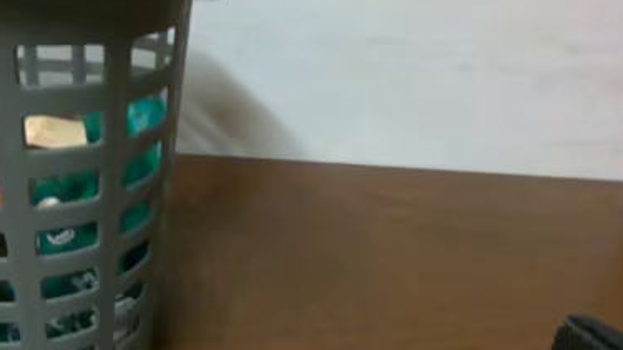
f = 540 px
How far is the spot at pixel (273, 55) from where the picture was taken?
605 mm, roughly.
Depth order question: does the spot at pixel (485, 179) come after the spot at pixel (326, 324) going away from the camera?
yes
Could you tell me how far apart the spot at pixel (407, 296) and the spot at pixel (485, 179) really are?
approx 275 mm
